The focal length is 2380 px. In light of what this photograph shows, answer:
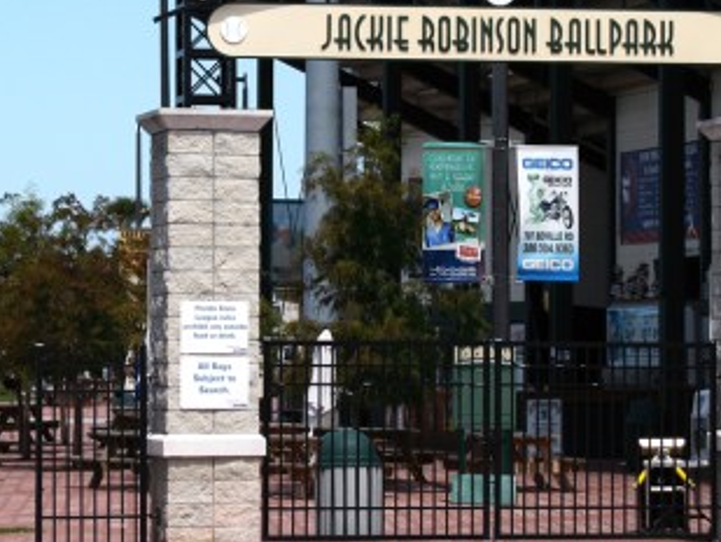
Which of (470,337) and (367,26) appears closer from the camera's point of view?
(367,26)

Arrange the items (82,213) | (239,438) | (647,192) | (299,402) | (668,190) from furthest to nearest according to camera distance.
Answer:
(647,192), (82,213), (668,190), (299,402), (239,438)

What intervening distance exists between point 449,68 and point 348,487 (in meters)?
37.2

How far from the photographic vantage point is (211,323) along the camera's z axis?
19544mm

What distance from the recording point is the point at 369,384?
26.4 meters

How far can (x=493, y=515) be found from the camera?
2138 cm

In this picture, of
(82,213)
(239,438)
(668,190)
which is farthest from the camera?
(82,213)

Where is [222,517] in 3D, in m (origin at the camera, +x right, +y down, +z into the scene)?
(-1.13, 2.01, 19.54)

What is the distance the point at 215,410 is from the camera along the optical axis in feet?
64.0

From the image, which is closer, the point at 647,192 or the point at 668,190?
the point at 668,190

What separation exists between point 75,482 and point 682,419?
10521mm

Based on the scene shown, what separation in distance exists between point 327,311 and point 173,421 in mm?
12807

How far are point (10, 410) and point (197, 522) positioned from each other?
19583 mm

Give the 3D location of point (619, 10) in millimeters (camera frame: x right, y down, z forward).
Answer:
(2213, -2226, 20473)

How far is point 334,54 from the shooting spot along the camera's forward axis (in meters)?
20.0

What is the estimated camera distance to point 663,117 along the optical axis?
39841 millimetres

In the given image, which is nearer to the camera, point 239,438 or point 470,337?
point 239,438

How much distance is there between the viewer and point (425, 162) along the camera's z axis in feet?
102

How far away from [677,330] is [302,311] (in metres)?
7.55

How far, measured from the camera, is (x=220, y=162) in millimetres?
19711

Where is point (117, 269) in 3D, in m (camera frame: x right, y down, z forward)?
(-4.78, -0.02, 46.87)

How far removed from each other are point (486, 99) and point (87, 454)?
26199mm

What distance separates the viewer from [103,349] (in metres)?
45.9
